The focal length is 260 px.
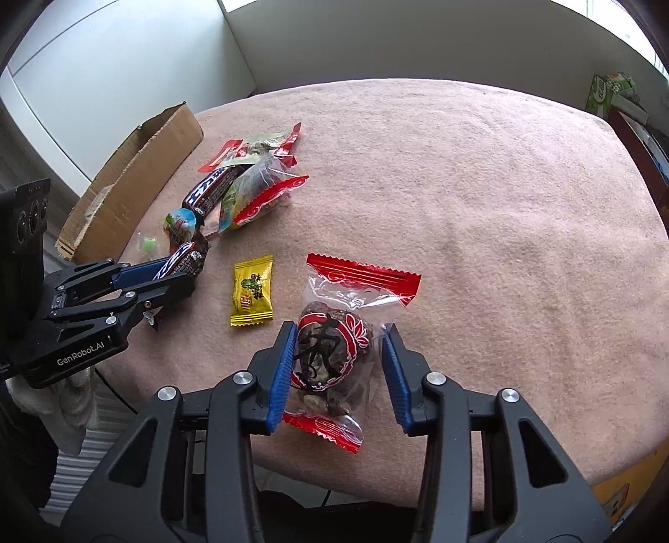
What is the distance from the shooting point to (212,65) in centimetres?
49.4

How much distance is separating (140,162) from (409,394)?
12.98 inches

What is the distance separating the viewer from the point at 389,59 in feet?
1.750

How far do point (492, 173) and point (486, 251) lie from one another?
0.075m

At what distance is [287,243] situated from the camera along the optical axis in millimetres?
171

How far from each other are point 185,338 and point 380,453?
0.144 metres

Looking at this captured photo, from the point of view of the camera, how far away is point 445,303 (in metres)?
0.128

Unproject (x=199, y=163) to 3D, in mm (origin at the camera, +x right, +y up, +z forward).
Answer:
(-166, 123, 265)

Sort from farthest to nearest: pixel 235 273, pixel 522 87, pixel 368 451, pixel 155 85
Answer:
pixel 522 87 → pixel 155 85 → pixel 235 273 → pixel 368 451

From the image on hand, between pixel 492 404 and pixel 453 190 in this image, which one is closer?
pixel 492 404

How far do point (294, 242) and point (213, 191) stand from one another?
0.097 metres

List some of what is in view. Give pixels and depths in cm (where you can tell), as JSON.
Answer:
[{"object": "clear red-edged dried fruit packet", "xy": [335, 349]}, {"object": "bar", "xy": [184, 260], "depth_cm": 15.3}]

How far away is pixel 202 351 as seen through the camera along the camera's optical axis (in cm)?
14.6

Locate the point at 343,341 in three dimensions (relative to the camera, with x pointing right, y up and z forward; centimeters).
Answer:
(0.3, -3.2, 10.2)

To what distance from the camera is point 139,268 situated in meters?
0.149

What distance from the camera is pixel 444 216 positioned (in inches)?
6.10

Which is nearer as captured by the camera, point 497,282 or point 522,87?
point 497,282

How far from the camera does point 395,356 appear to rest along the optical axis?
0.092 m
